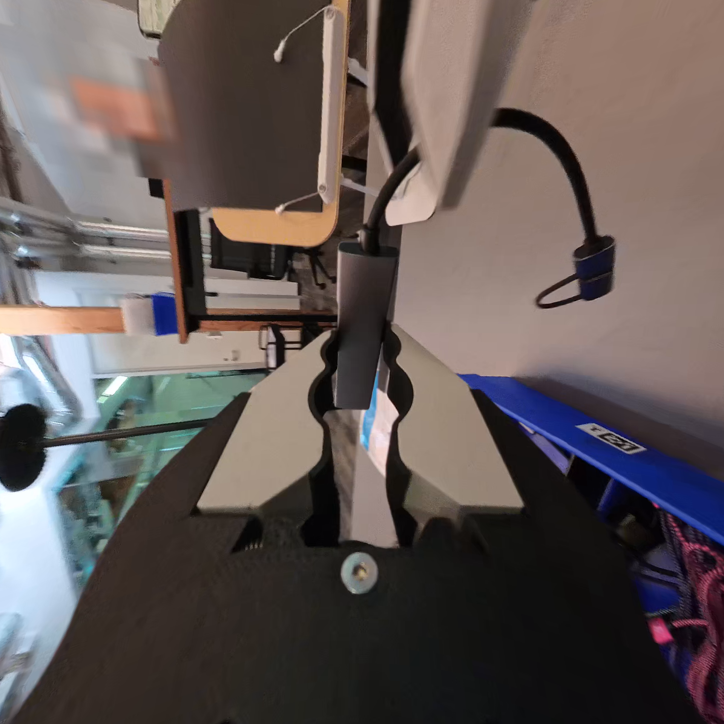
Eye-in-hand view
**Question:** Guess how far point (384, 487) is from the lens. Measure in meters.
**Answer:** about 0.725 meters

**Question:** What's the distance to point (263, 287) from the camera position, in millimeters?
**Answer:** about 3958 millimeters

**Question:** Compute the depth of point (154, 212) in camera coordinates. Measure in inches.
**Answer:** about 146.9 inches

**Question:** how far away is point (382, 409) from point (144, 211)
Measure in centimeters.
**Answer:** about 446.7 centimeters

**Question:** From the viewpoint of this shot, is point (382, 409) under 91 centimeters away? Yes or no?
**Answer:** yes

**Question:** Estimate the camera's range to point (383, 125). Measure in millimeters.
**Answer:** about 105 millimeters

